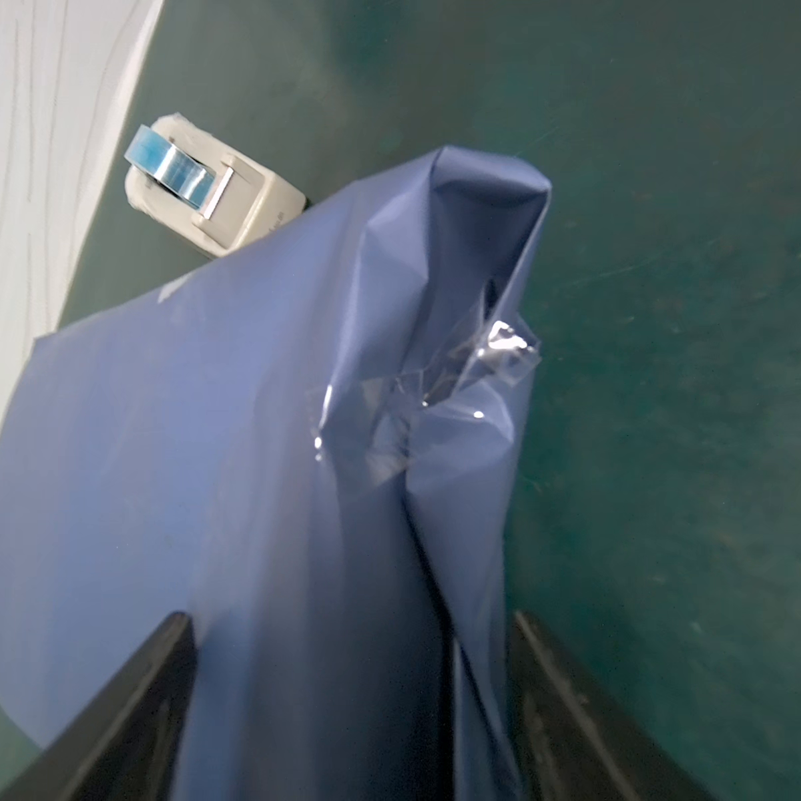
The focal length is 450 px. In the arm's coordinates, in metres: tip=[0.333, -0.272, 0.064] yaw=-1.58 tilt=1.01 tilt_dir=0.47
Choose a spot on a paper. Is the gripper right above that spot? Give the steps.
Paper: at (202, 451)
Spot straight below the gripper: (345, 645)
Offset right in the picture ~ -0.030 m
Offset up in the picture ~ 0.040 m
Picture right, in the arm's axes = (cos(yaw), sin(yaw)) = (cos(-1.58), sin(-1.58)) = (-0.009, -1.000)
Picture up, in the arm's axes = (-sin(yaw), cos(yaw)) = (1.000, -0.009)
Move = offset right * picture right + offset up * picture up = -0.030 * (-0.009, -1.000) + 0.040 * (1.000, -0.009) = (0.040, 0.030) m
Goal = tip + move = (0.333, -0.272) + (0.040, 0.030) = (0.373, -0.242) m
Distance to move = sqrt(0.040**2 + 0.030**2) = 0.050 m
Lined up (within 0.02 m)? 0.050 >= 0.02, so no
